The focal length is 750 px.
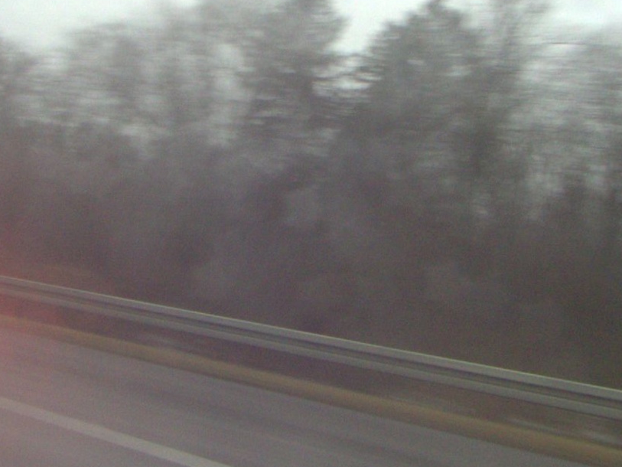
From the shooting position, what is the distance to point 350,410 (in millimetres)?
9162

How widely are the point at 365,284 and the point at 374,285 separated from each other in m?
0.18

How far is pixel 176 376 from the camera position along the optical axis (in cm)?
978

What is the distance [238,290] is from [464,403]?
16.4 feet

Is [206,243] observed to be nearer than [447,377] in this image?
No

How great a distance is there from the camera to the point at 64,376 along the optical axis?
5112 millimetres

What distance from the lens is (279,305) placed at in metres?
14.9

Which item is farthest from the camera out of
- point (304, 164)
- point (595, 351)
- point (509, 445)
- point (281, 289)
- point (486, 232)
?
point (486, 232)

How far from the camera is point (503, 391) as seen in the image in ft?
29.2

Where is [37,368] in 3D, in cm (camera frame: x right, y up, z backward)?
(-193, -92, -512)

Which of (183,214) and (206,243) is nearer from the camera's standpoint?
(206,243)

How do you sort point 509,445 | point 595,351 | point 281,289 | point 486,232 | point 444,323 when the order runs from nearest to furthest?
point 509,445, point 595,351, point 444,323, point 281,289, point 486,232

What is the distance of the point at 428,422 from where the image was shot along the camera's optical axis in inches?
353

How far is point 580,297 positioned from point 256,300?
6.03m

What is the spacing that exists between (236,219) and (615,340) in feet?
27.0

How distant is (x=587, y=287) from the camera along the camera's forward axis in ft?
42.9

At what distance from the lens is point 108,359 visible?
10.3 meters

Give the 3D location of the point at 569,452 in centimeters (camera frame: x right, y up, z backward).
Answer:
(291, -240, -887)

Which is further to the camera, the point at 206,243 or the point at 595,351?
the point at 206,243

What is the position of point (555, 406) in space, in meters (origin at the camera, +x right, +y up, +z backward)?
(2.70, -1.86, -8.72)

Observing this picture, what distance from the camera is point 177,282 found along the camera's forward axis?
1600cm

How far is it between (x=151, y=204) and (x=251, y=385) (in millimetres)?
21179

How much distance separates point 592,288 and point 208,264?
7.40m
